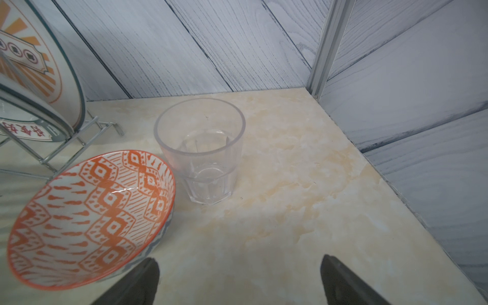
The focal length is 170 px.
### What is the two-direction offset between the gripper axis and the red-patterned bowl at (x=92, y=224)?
Left by 5.8 inches, down by 1.6 inches

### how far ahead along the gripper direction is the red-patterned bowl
About 2.4 inches

